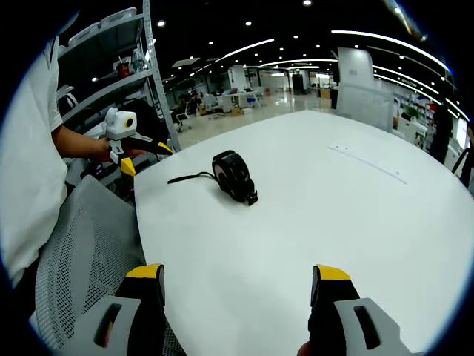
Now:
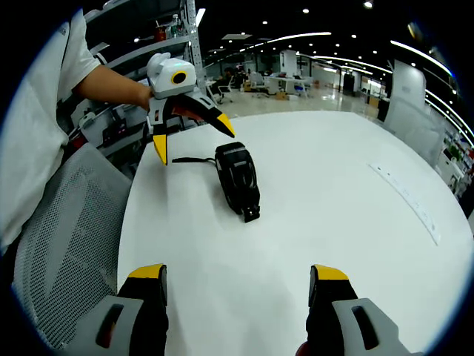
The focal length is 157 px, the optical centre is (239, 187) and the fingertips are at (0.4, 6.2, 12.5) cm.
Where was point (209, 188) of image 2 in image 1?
[210, 192]
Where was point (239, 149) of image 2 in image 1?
[232, 154]
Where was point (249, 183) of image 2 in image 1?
[244, 177]
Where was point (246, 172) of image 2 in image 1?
[243, 167]
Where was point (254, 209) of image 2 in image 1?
[253, 194]
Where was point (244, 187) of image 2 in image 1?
[242, 180]
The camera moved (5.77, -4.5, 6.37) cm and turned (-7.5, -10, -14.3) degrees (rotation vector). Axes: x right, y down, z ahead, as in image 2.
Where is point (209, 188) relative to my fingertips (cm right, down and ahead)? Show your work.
Same point in image 1: (210, 192)
Lens distortion: small
Corrected for the turn = (210, 192) rotated by (7.5, 10, 14.3) degrees = (240, 168)
Parallax in x = 240 - 209 = 31 px
Pixels from centre = 240 - 239 = 1 px
Depth = (focal length * move right - pixels from centre * move ahead) / parallax = (157 * 5.77 - 1 * 6.37) / 31 = (905.89 - 6.37) / 31 = 899.52 / 31 = 29.0 cm
Right of the camera ≈ -5.5 cm
Down from the camera ≈ 0.0 cm
Offset = (right, down, depth) - fingertips = (-5.5, 0.0, 29.0) - (0.4, 6.2, 12.5) = (-5.9, -6.2, 16.5) cm
Between the fingers? no
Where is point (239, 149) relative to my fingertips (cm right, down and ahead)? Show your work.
Same point in image 1: (232, 154)
Lens distortion: small
Corrected for the turn = (232, 154) rotated by (7.5, 10, 14.3) degrees = (271, 134)
Parallax in x = 271 - 239 = 32 px
Pixels from centre = 271 - 239 = 32 px
Depth = (focal length * move right - pixels from centre * move ahead) / parallax = (157 * 5.77 - 32 * 6.37) / 32 = (905.89 - 203.84) / 32 = 702.05 / 32 = 21.9 cm
Right of the camera ≈ 0.0 cm
Down from the camera ≈ -5.5 cm
Offset = (right, down, depth) - fingertips = (0.0, -5.5, 21.9) - (0.4, 6.2, 12.5) = (-0.4, -11.7, 9.4) cm
Between the fingers? no
